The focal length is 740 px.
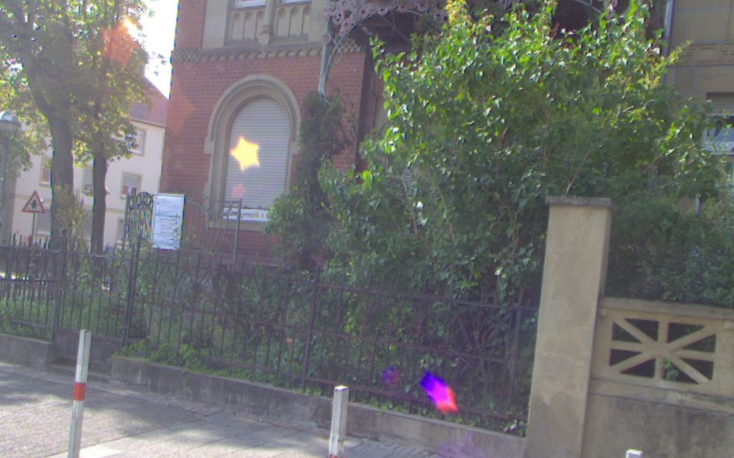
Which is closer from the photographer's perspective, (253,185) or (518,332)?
(518,332)

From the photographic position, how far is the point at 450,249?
6.33 metres

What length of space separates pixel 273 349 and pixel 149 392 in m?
1.71

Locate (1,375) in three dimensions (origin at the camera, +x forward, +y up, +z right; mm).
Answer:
(7412, -1487, -3862)

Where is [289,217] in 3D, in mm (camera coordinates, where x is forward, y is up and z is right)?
(10557, 160, -1115)

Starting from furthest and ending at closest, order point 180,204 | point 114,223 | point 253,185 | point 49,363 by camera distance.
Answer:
point 114,223, point 253,185, point 180,204, point 49,363

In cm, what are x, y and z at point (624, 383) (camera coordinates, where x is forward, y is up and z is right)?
(542, -108, 185)

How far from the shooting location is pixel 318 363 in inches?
258

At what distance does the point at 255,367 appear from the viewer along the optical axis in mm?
6768

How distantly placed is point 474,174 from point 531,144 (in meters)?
1.07

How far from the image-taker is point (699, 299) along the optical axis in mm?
5450

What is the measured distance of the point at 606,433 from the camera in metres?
5.38

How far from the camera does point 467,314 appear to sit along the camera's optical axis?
6.24 meters

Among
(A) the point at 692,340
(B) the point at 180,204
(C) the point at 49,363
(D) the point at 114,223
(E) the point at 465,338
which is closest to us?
(A) the point at 692,340

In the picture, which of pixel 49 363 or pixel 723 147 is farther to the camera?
pixel 49 363

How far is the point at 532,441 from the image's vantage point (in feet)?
18.2

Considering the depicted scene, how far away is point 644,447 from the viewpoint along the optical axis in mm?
5281

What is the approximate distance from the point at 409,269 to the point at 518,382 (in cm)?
200

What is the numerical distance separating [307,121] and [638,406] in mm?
7041

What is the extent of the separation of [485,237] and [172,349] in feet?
10.8

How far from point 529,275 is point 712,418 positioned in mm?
1627

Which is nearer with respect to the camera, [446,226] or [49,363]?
[446,226]

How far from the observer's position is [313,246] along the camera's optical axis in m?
10.7
